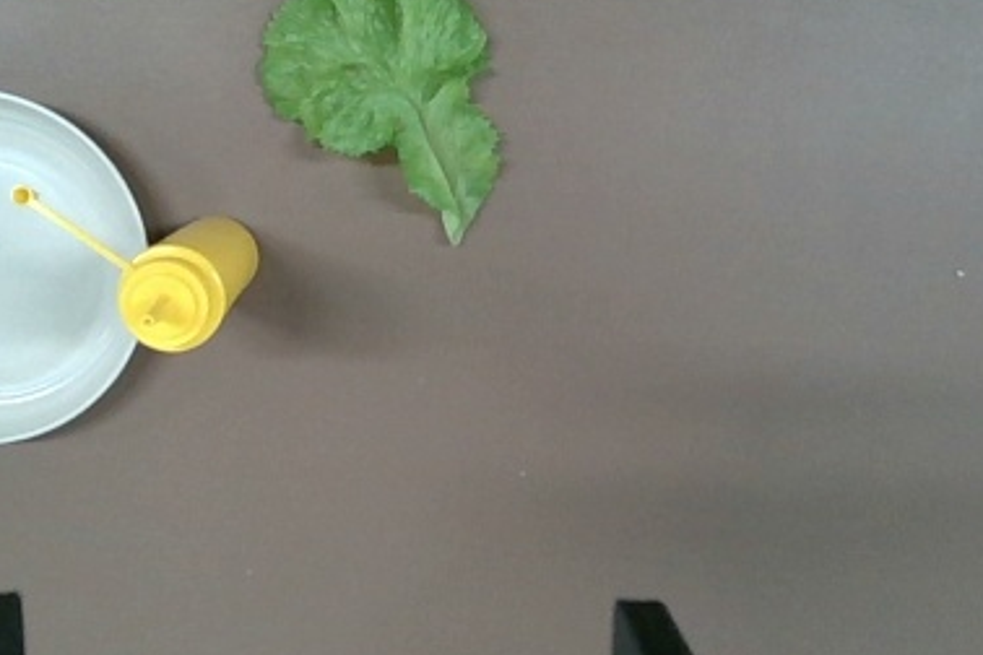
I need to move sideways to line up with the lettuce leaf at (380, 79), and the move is 8 mm to the right.
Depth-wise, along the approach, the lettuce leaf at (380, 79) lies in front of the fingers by 405 mm.
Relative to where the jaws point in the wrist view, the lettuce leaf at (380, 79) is 111 mm up.
